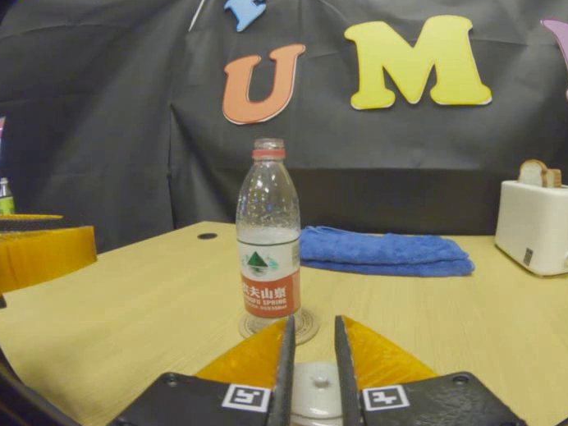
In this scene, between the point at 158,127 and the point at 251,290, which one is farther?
the point at 158,127

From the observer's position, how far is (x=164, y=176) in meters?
0.953

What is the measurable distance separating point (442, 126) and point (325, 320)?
53.2cm

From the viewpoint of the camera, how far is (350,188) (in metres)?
0.648

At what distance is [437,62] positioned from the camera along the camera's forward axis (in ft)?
1.517

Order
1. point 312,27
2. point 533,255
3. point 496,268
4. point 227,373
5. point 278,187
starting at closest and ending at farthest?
point 227,373 < point 278,187 < point 533,255 < point 496,268 < point 312,27

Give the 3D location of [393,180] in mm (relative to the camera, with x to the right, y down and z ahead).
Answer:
(261, -89, 585)

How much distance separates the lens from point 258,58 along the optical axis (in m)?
0.768

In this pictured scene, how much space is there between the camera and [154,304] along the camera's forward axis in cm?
33.7

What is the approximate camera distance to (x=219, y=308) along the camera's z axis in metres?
0.336

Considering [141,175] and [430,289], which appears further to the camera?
[141,175]

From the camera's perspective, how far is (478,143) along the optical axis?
0.450 metres

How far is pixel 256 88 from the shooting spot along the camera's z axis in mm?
775

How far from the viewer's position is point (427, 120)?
0.515 metres

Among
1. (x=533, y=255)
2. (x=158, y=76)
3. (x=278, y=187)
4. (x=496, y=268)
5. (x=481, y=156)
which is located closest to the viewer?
(x=278, y=187)

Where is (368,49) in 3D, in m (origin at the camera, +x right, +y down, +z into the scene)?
(0.216, -0.506, 0.557)

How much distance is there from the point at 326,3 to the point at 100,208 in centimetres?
110.5

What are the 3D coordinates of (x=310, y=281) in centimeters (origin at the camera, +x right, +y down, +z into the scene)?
(4.2, 12.7, 41.6)

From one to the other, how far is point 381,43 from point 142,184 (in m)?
0.958

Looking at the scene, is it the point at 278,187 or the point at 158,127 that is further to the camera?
the point at 158,127

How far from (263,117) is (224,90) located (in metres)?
0.246

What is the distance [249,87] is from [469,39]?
69.8 cm

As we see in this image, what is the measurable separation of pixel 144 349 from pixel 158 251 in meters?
0.413
